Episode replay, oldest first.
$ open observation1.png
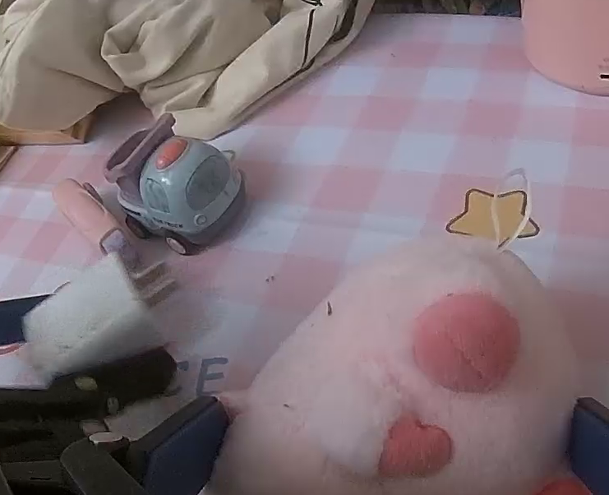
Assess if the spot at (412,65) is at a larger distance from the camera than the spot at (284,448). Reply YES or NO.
YES
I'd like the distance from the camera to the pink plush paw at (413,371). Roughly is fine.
11 centimeters
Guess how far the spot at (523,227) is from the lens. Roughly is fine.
22 centimeters
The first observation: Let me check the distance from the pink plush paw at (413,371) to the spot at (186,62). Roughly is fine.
26 centimeters
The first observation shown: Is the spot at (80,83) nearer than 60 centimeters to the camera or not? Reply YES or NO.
YES
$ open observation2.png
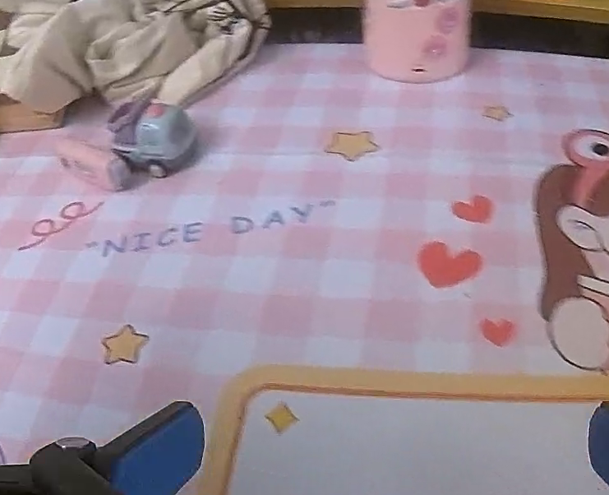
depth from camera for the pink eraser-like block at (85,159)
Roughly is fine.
40 centimeters
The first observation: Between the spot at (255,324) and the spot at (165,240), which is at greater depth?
the spot at (165,240)
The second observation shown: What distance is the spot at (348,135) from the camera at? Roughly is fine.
42 centimeters
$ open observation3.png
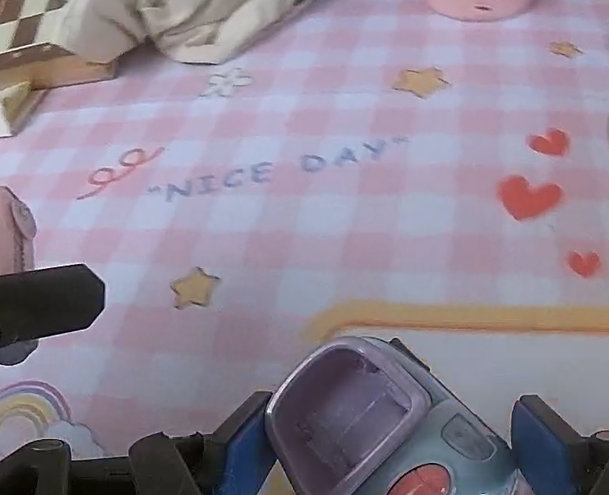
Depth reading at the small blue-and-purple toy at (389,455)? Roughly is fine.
11 centimeters
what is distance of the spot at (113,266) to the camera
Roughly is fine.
33 centimeters
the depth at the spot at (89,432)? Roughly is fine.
26 centimeters
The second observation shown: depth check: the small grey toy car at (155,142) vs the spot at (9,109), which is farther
the spot at (9,109)
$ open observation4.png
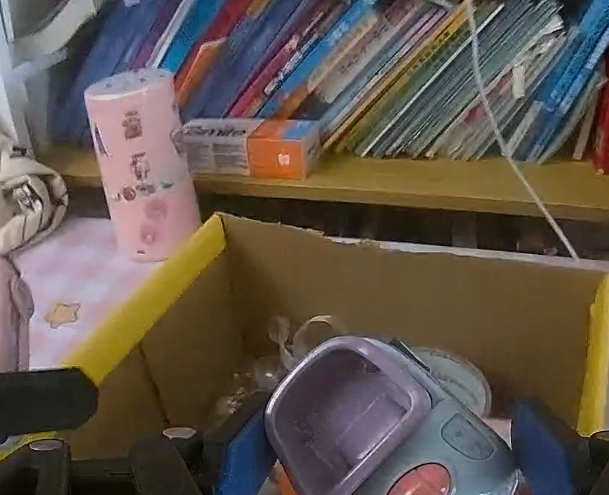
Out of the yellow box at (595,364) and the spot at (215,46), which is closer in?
the yellow box at (595,364)
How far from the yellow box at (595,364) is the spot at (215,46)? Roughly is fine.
49 centimeters
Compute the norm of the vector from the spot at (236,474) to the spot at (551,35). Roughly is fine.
51 centimeters
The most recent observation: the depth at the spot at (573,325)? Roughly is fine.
30 centimeters
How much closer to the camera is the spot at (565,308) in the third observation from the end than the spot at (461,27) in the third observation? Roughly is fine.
14 centimeters
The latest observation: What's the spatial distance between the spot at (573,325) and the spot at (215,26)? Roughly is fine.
46 centimeters
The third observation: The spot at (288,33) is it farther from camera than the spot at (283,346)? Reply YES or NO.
YES
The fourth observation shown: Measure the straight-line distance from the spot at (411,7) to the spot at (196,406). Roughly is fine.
39 centimeters
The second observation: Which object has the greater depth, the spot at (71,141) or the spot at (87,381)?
the spot at (71,141)
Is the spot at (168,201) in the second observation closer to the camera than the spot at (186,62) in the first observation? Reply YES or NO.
NO
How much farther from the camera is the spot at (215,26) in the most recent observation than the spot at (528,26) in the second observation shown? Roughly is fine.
9 centimeters
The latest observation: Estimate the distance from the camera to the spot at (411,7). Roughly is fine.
53 centimeters
